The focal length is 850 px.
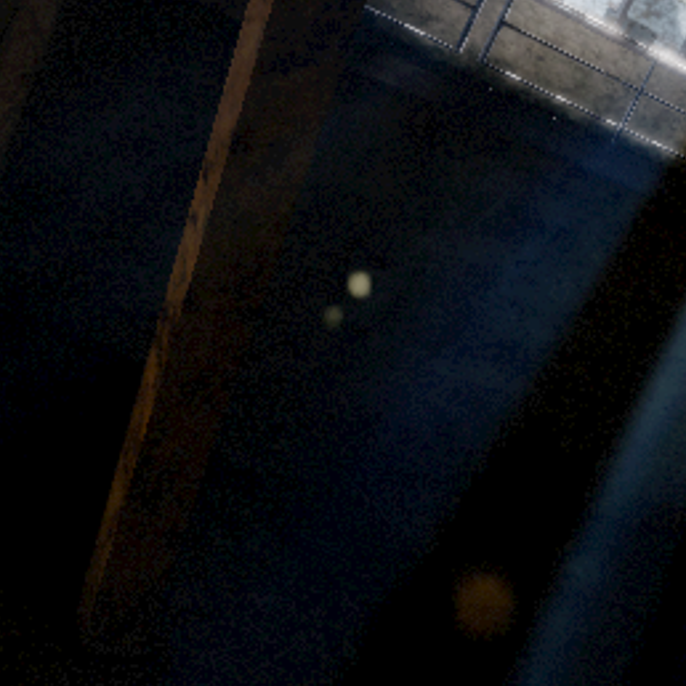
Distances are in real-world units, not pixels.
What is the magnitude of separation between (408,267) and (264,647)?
369 centimetres

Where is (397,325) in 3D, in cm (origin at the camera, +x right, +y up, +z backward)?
(55, 21, -884)

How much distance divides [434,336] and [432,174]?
1.79 m

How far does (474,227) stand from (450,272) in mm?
523

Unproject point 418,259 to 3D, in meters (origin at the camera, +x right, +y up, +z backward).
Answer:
(0.75, 0.85, -8.53)

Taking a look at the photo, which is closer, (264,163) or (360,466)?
(264,163)

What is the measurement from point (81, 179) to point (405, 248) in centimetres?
320

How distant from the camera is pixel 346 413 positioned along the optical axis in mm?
9157

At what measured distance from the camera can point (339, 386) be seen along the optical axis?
8.96 m

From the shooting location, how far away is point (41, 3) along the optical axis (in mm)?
3508

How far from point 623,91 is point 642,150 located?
722 mm

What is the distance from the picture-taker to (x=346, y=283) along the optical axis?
27.5 feet

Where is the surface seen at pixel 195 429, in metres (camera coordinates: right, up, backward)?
(-0.65, -0.36, -3.90)

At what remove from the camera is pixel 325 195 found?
7851 millimetres

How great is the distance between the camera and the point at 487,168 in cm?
830

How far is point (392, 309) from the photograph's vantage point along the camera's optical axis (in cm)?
873

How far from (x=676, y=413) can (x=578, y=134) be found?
20.5 ft

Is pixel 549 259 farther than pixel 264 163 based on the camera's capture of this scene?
Yes

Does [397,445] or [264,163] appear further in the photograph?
[397,445]

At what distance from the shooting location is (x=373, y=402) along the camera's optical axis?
9209mm

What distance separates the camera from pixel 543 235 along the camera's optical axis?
8911 mm
